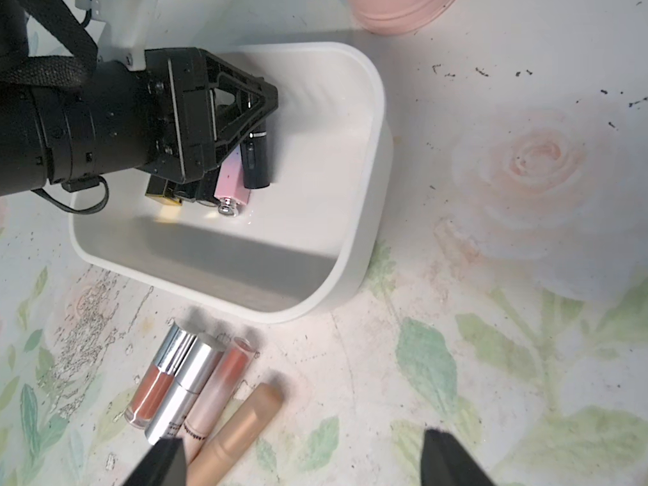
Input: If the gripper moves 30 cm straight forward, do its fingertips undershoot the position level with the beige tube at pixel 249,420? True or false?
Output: False.
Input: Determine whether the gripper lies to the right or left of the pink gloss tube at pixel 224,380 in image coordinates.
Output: right
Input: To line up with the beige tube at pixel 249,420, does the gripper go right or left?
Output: left
